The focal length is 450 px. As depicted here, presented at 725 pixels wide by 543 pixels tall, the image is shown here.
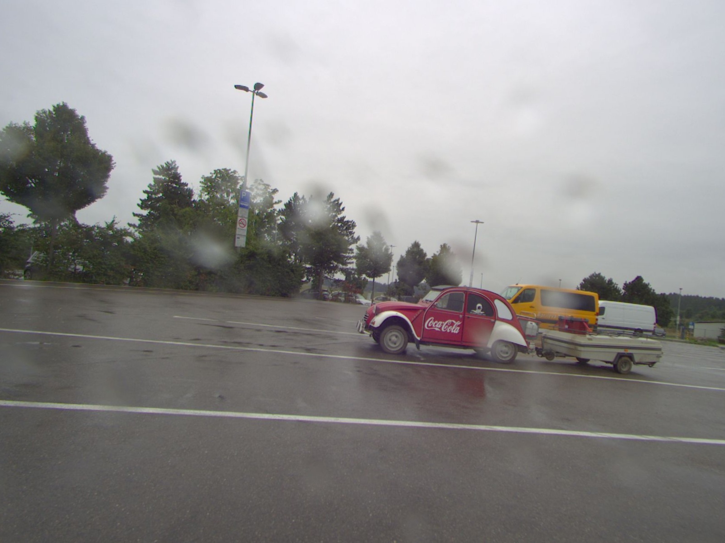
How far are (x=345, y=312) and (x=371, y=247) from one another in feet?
49.2

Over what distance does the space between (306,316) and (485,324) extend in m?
7.13

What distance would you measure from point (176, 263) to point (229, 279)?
276 cm

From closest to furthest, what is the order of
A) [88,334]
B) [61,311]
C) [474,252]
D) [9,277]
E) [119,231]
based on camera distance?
[88,334] → [61,311] → [9,277] → [119,231] → [474,252]

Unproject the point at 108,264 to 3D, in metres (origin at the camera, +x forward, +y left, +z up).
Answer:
(18.14, 9.90, 0.25)

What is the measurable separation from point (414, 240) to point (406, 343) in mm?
30037

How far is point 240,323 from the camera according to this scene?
36.3 ft

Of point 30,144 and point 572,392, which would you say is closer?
point 572,392

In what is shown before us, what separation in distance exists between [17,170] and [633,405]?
19639 millimetres

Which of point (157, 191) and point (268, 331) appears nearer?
point (268, 331)

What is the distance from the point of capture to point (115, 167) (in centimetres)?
1800

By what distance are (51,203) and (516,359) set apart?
54.5ft

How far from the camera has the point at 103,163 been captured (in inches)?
685

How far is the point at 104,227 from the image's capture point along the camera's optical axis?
19.1 meters

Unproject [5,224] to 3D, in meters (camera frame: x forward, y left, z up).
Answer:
(16.12, 12.15, 1.52)

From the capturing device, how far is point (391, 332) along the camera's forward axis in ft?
29.6

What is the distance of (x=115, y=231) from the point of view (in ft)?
60.8

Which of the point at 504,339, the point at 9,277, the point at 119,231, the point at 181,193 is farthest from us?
the point at 181,193

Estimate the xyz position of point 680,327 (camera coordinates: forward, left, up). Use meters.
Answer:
(70.57, -52.50, -8.90)

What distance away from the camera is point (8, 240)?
1562 cm

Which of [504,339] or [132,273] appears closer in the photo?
[504,339]

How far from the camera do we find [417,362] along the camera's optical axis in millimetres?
8239

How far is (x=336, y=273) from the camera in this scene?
5620cm
